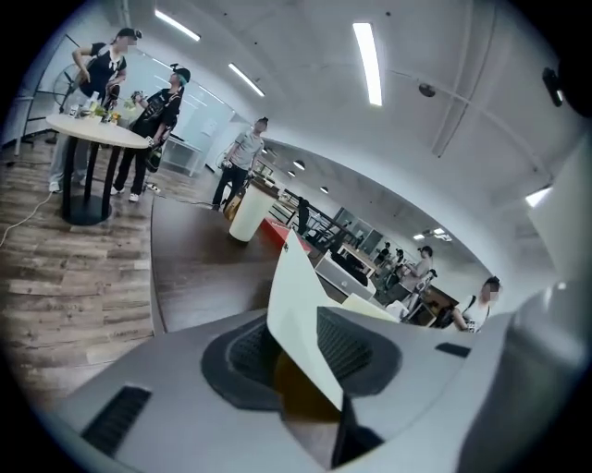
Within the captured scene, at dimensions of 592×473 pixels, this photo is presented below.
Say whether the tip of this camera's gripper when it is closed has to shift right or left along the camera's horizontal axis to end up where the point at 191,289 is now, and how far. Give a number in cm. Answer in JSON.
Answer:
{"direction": "left", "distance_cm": 17.0}

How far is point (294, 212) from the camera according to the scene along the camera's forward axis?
2997 millimetres

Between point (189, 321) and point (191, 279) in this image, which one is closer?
point (189, 321)

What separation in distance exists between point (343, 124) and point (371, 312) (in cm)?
381.5

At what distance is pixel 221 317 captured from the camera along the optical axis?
0.17 metres

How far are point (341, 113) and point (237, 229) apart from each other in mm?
3979

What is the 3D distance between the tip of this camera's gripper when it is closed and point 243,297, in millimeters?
170

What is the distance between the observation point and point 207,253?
0.27m

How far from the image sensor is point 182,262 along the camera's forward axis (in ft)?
0.66

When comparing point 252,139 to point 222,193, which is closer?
point 252,139

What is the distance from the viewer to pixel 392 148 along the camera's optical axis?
2.22 m

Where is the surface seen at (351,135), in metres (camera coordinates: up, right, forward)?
(2.321, 1.222, 2.611)

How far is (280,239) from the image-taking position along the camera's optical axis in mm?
541

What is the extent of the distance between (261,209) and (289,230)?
36.6 centimetres

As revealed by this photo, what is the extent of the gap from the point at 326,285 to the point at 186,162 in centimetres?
450.1

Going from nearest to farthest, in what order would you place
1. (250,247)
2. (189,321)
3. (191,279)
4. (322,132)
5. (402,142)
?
(189,321), (191,279), (250,247), (402,142), (322,132)

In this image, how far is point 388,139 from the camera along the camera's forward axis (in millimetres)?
2226

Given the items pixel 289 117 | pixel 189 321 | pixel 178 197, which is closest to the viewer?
pixel 189 321

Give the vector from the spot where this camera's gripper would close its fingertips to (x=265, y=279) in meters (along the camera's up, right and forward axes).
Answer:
(-0.045, -0.083, 0.207)

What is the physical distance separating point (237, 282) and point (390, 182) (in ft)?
9.95

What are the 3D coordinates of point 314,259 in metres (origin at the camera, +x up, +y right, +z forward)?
(-0.102, 0.082, 0.654)

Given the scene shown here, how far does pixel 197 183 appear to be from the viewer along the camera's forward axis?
112.12 inches

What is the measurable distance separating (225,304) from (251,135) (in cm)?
244.9

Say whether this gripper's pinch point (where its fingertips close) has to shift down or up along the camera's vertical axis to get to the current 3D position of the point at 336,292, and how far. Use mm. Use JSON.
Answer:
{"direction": "down", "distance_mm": 144}

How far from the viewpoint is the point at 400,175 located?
2.19 m

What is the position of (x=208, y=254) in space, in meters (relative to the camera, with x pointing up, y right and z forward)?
(-0.035, -0.188, 0.264)

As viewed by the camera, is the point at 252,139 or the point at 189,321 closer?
the point at 189,321
